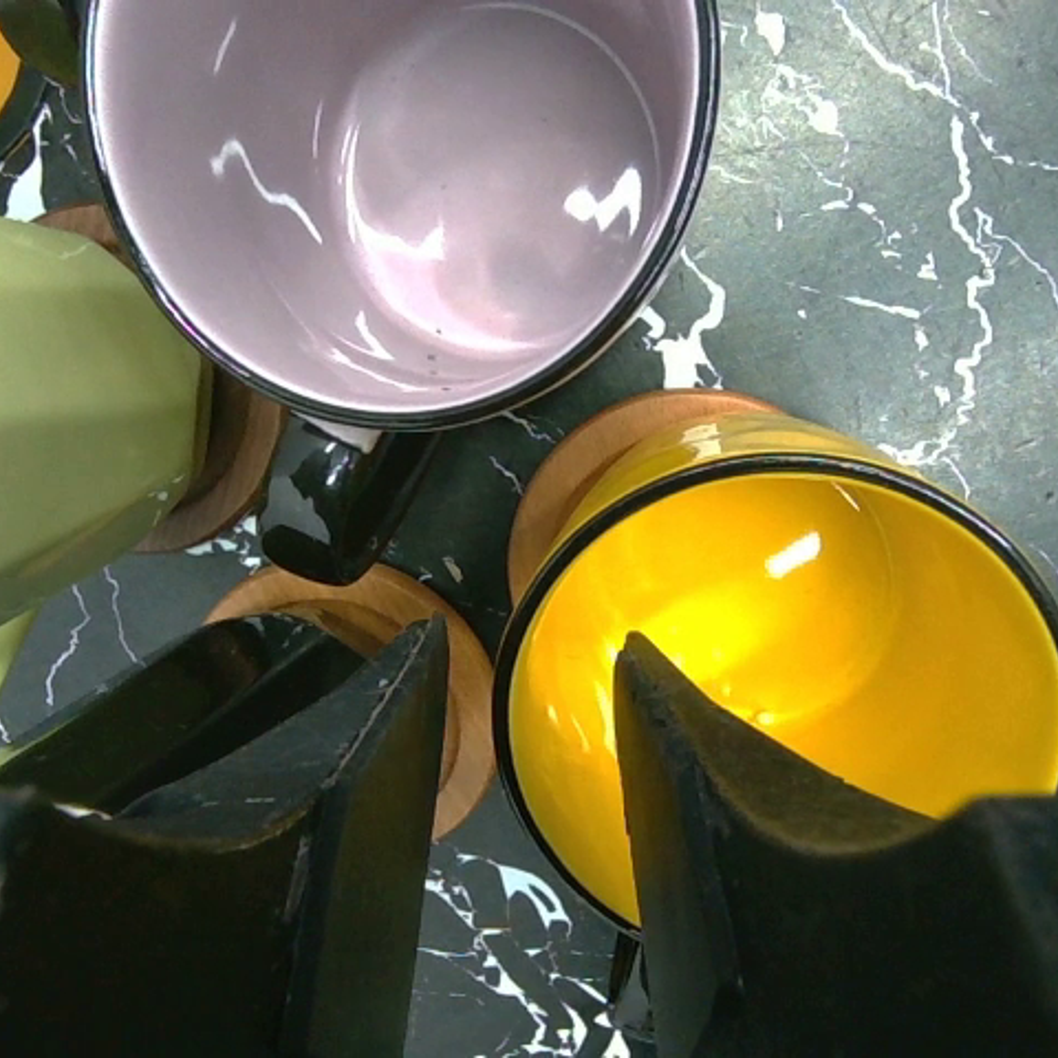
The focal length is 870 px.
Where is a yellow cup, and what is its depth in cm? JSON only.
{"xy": [825, 589], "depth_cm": 20.4}
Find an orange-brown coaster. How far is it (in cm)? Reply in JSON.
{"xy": [364, 616], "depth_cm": 22.5}
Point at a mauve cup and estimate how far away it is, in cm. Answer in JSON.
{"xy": [404, 208], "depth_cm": 20.0}
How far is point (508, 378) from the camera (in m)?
0.12
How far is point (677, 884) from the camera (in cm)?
7.7
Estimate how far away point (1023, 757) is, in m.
0.14
